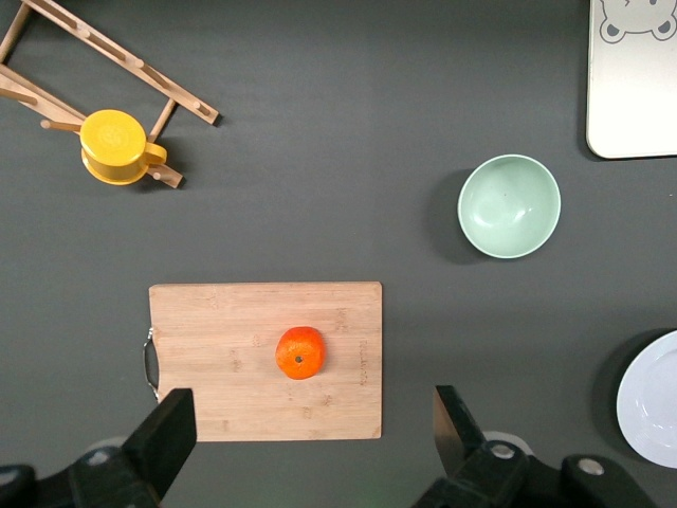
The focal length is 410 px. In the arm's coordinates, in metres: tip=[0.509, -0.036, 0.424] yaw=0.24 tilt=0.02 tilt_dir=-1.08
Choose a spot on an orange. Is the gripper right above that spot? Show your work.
Orange: pixel (299, 354)
Spot straight below the gripper: (333, 269)
Gap right in the picture ~ -0.046 m
Gap up in the picture ~ -0.103 m
Picture right, in the arm's axes = (cos(yaw), sin(yaw)) = (cos(0.24), sin(0.24)) = (0.971, 0.238)
Picture up, in the arm's axes = (-sin(yaw), cos(yaw)) = (-0.238, 0.971)
Move = gap right * picture right + gap up * picture up = -0.046 * (0.971, 0.238) + (-0.103) * (-0.238, 0.971) = (-0.020, -0.111) m
Goal = tip + move = (0.509, -0.036) + (-0.020, -0.111) = (0.489, -0.147) m
Length of the move = sqrt((-0.020)**2 + (-0.111)**2) = 0.113 m
Lined up (within 0.02 m)? 0.113 >= 0.02, so no
